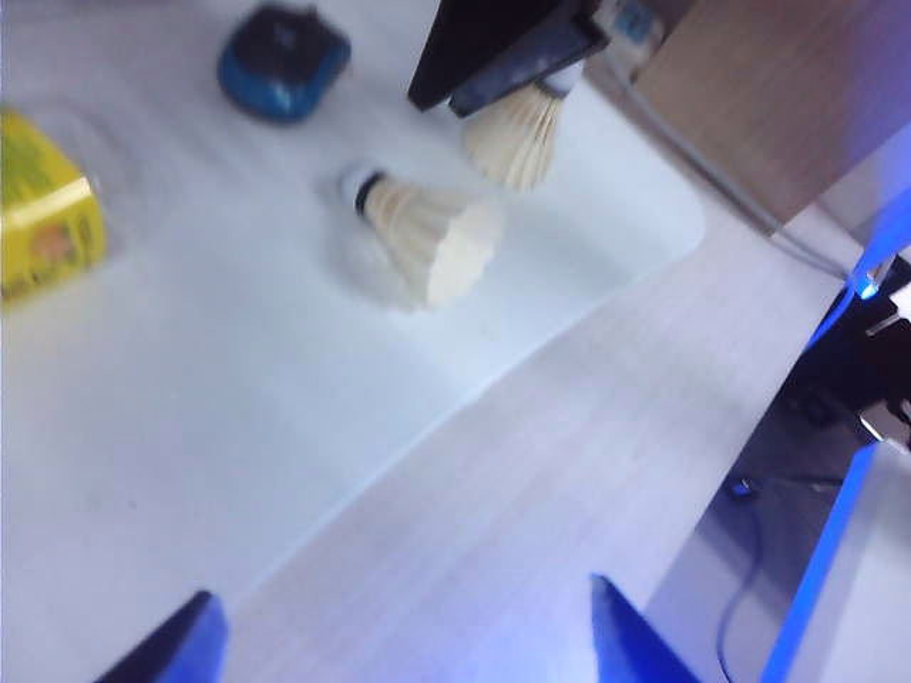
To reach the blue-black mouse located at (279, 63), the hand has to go left.
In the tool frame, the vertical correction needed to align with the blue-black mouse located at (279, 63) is 4.3 centimeters up.
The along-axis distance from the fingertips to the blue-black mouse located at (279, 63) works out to 30.6 centimeters.
